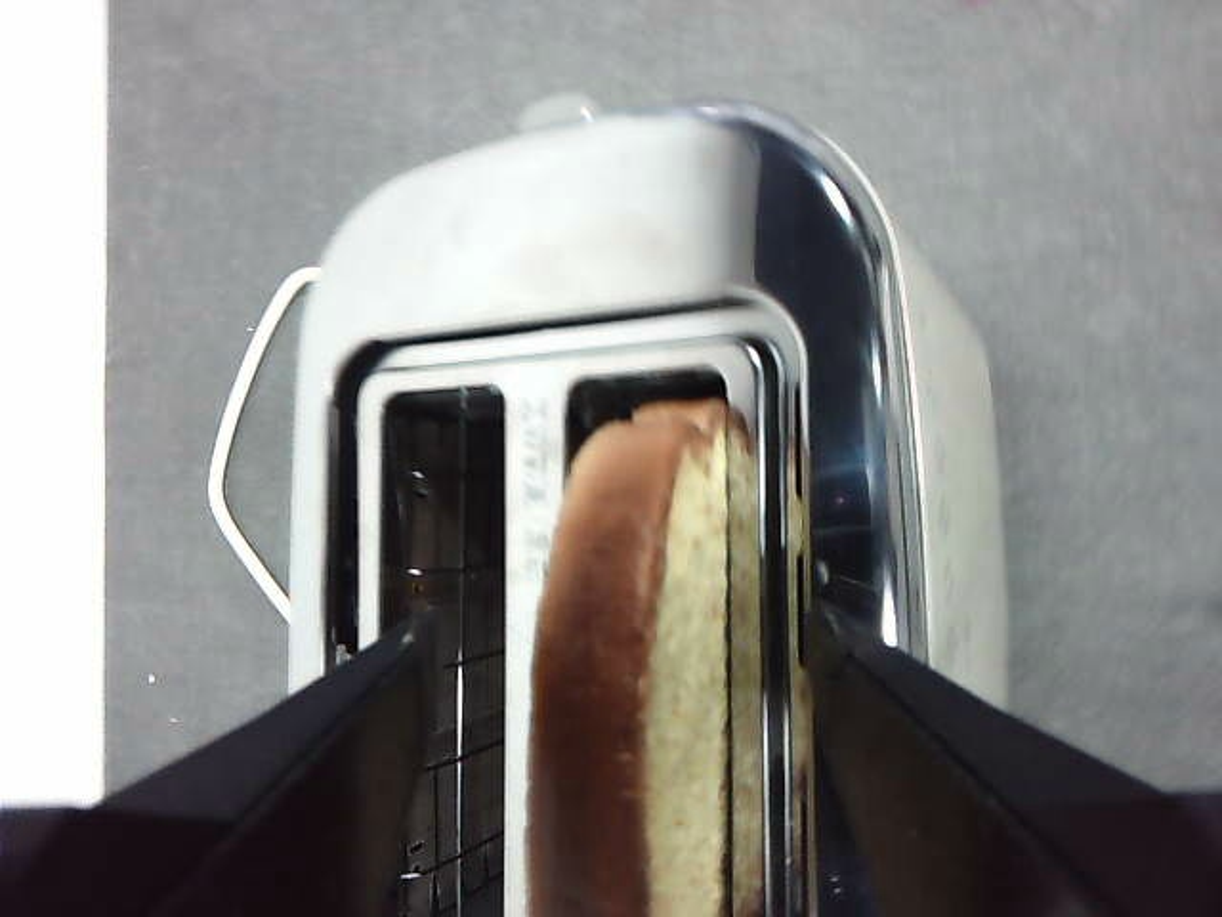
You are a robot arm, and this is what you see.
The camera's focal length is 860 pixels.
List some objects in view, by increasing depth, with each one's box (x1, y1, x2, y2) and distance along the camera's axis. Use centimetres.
bread slice: [527, 401, 747, 917]; 13.8 cm
white toaster: [210, 103, 1006, 913]; 19.8 cm

